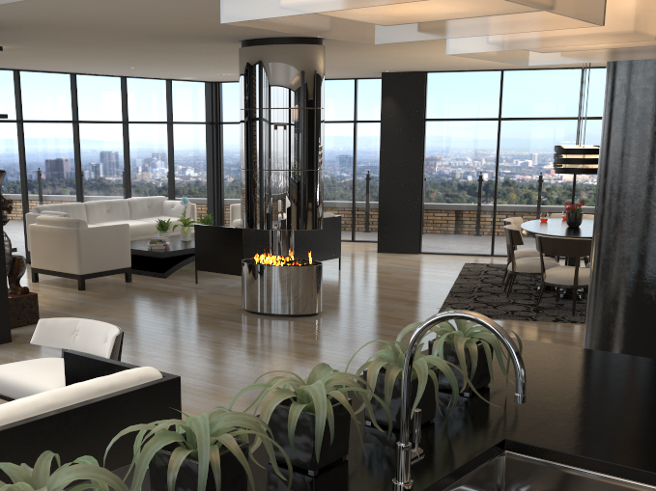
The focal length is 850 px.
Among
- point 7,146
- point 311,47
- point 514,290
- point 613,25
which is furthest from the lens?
point 7,146

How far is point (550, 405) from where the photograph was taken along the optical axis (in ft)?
8.11

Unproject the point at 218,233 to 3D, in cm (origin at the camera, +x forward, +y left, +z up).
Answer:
(1034, 132, 14)

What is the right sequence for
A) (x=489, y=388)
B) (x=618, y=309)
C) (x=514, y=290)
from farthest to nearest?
(x=514, y=290)
(x=618, y=309)
(x=489, y=388)

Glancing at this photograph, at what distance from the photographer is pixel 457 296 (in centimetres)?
985

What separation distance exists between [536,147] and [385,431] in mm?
11274

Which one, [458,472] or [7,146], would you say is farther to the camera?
[7,146]

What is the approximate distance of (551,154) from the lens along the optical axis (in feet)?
42.4

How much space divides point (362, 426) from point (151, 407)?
1.71m

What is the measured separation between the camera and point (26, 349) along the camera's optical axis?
7.26 metres

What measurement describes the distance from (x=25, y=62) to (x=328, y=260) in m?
4.96

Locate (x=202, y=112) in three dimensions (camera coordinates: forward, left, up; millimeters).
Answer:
(15087, 2203, 2316)

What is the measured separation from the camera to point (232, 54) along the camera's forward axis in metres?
10.1

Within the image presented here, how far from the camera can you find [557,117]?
503 inches

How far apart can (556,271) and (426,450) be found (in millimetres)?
7325

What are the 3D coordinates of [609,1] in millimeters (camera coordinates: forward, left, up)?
(2154, -664, 575)

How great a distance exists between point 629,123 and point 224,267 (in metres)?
6.94

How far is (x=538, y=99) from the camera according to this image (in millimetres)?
12870

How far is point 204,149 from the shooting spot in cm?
1519

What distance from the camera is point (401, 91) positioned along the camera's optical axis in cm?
1322

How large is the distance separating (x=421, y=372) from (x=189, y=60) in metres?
9.24

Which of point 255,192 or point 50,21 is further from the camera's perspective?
point 255,192
